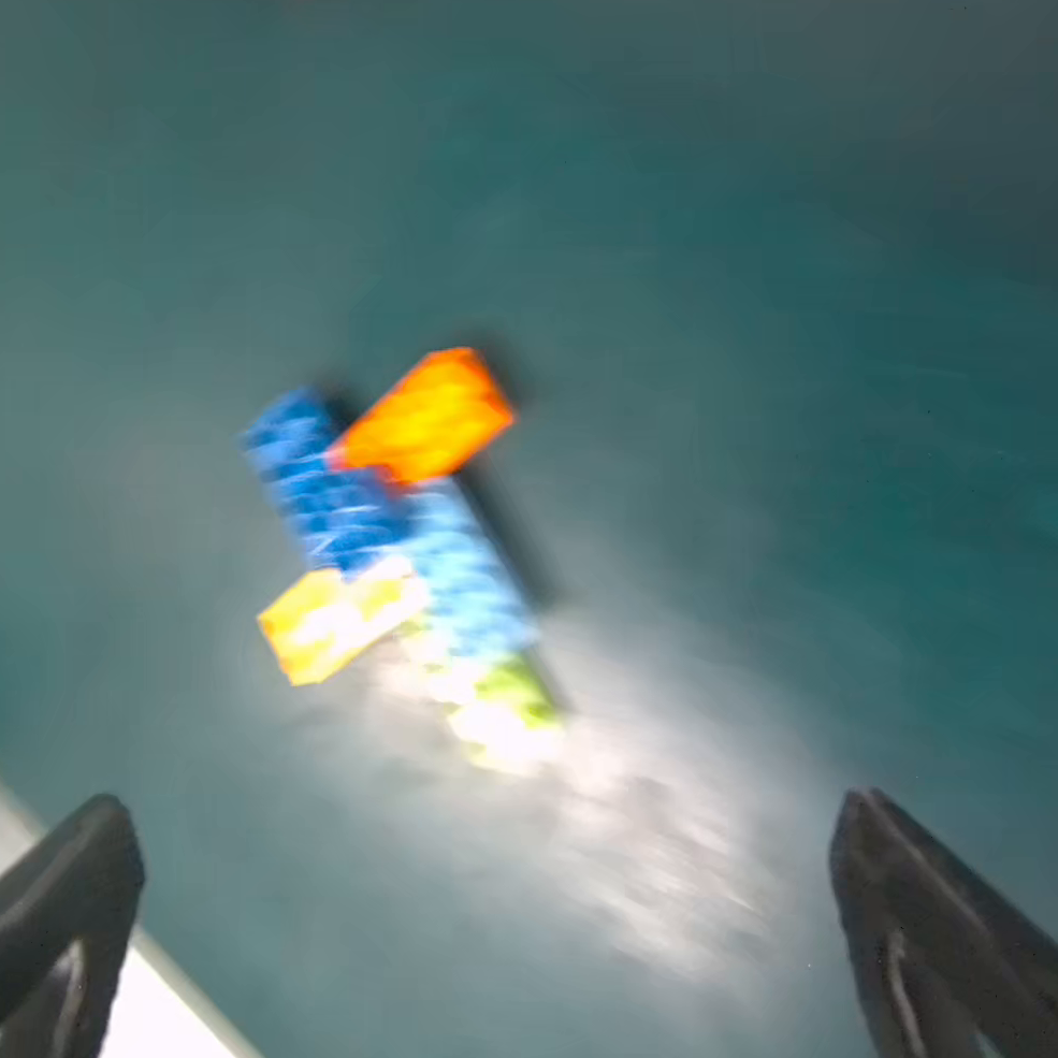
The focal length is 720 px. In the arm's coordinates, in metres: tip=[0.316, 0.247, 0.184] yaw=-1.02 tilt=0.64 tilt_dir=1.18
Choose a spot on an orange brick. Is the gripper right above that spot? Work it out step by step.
Orange brick: at (441, 411)
Going straight down, the gripper lands at: (661, 606)
Gap right in the picture ≈ -0.078 m
Gap up in the picture ≈ 0.066 m
Picture right, in the arm's axes = (cos(yaw), sin(yaw)) = (cos(-1.02), sin(-1.02)) = (0.523, -0.852)
Picture up, in the arm's axes = (-sin(yaw), cos(yaw)) = (0.852, 0.523)
Move = gap right * picture right + gap up * picture up = -0.078 * (0.523, -0.852) + 0.066 * (0.852, 0.523) = (0.015, 0.101) m
Target = tip + move = (0.316, 0.247) + (0.015, 0.101) = (0.331, 0.348) m
Distance to move = sqrt(0.015^2 + 0.101^2) = 0.102 m
Lined up (within 0.02 m)? 0.102 >= 0.02, so no
